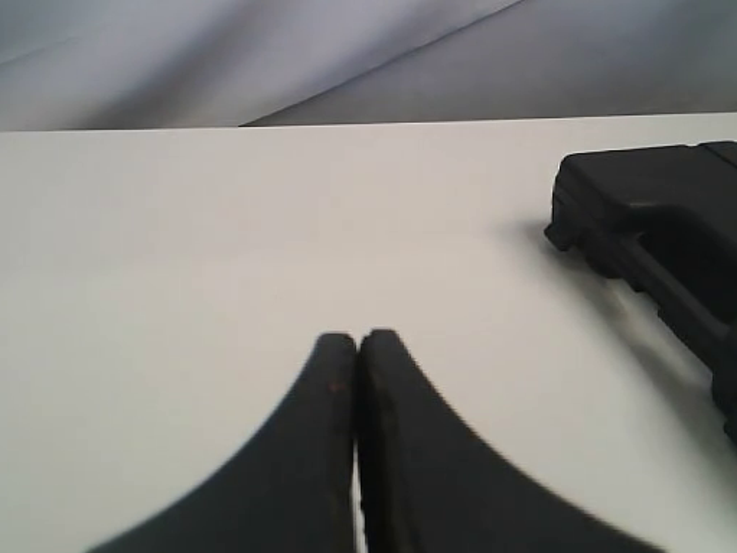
Give me the direct distance from the surface at (638,469) to the surface at (433,449). Use a full sentence.
Taking depth into account, the surface at (638,469) and the surface at (433,449) are 0.306 meters apart.

Farther one, the surface at (638,469) or the surface at (140,347)? Use a full sentence.
Measured from the camera, the farther of the surface at (638,469) and the surface at (140,347) is the surface at (140,347).

Which sits in front relative to the camera, the surface at (501,277) or the surface at (433,449)? Use a full sentence.
Of the surface at (501,277) and the surface at (433,449), the camera is closer to the surface at (433,449).

